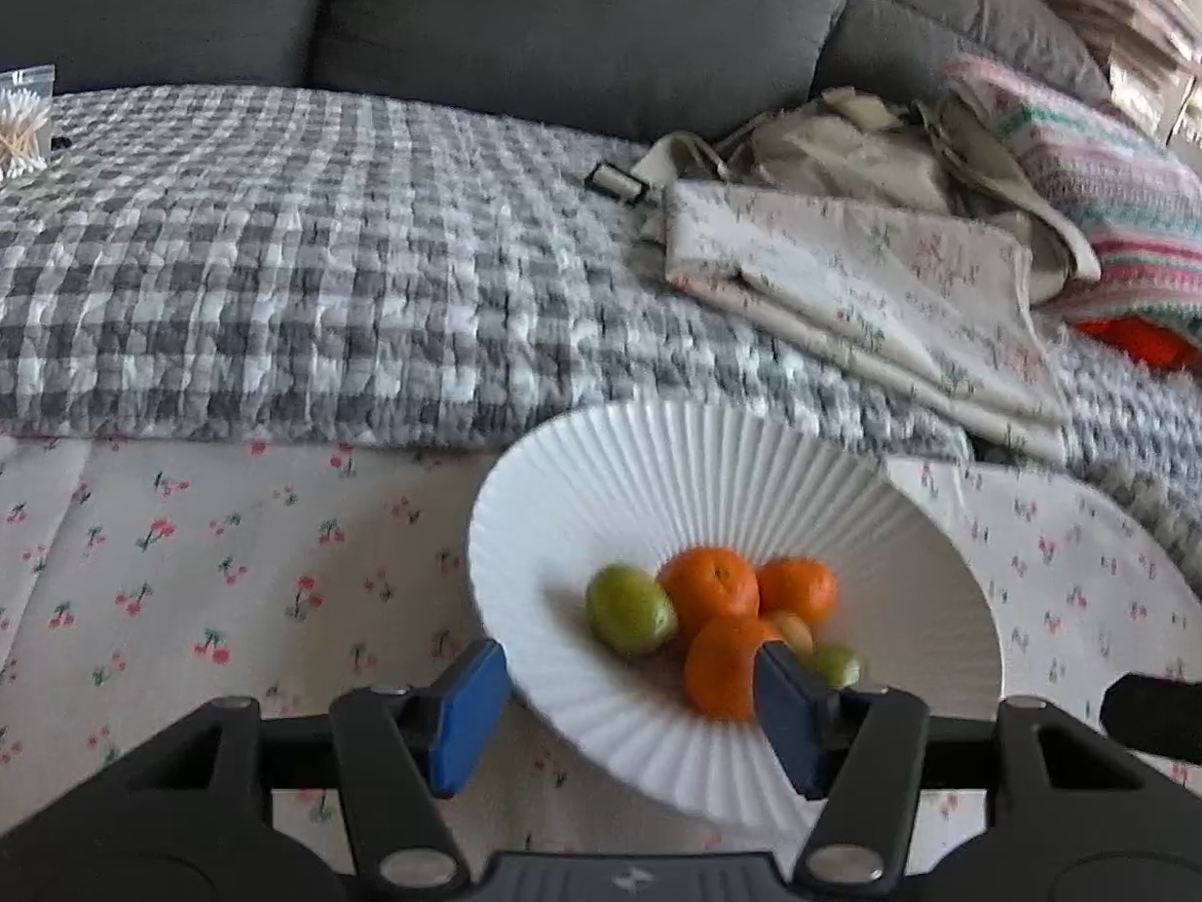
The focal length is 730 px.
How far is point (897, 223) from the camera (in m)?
0.530
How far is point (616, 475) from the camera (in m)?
0.311
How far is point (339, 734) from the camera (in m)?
0.084
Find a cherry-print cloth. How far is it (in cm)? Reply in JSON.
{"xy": [57, 596], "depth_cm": 21.3}
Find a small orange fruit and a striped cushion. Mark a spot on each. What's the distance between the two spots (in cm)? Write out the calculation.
Small orange fruit: at (707, 583), depth ≈ 25.8 cm
Striped cushion: at (1173, 262), depth ≈ 51.7 cm
Difference in the image plane ≈ 54.1 cm
Depth difference = 51.7 - 25.8 = 25.9 cm
Total distance = √(difference in the image plane² + depth difference²) = √(54.1² + 25.9²) = 60.0 cm
